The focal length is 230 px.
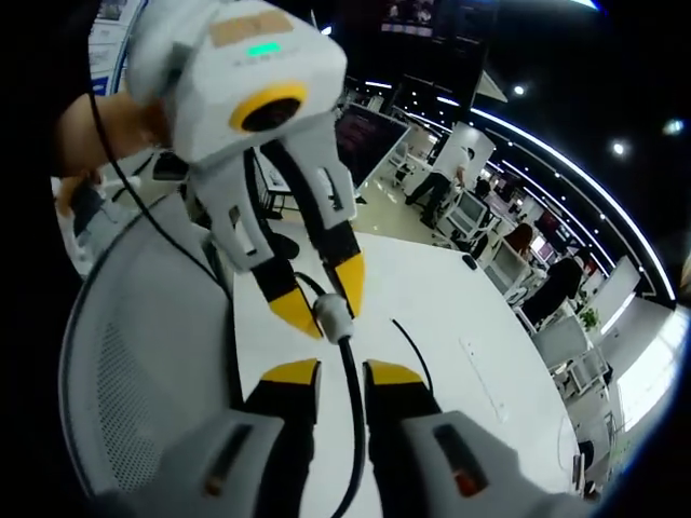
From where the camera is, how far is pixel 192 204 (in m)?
1.433

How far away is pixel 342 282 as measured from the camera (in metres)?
0.133

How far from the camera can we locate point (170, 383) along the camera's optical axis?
6.77 inches

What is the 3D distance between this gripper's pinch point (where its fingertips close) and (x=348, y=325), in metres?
0.026

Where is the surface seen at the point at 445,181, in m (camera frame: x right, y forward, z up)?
(1.593, 3.209, 1.261)

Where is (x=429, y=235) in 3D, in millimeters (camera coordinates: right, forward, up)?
(1257, 3223, 382)

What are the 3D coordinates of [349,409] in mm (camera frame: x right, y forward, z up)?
(7, 321, -246)

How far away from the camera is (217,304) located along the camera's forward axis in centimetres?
34.0

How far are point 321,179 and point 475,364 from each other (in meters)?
0.647

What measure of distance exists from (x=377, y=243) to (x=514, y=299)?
2137 millimetres

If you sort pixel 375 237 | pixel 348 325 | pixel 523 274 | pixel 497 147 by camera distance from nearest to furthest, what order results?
pixel 348 325 → pixel 375 237 → pixel 523 274 → pixel 497 147

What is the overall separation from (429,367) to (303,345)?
28.9 cm

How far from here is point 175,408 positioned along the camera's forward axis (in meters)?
0.163

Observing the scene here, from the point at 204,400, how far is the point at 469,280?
1.007 metres

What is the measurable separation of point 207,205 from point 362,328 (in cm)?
42.9

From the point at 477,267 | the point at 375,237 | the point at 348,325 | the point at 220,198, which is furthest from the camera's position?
the point at 477,267

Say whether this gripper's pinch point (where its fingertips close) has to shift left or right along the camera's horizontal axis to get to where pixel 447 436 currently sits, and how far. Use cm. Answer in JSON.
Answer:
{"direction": "right", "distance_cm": 2.7}

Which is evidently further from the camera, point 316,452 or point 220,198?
point 316,452

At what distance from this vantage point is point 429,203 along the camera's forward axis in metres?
3.458

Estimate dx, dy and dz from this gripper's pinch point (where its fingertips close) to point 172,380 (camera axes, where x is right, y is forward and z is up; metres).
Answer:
(-0.201, 0.052, -0.074)

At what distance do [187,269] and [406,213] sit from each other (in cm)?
357.5

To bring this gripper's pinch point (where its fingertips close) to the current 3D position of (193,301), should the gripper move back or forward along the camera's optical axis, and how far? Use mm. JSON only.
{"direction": "forward", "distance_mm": 135}

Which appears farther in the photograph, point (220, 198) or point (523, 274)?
point (523, 274)

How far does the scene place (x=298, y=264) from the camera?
53.4cm

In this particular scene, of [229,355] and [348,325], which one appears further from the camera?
[229,355]

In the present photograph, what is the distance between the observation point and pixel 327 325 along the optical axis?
125mm

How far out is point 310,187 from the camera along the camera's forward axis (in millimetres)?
110
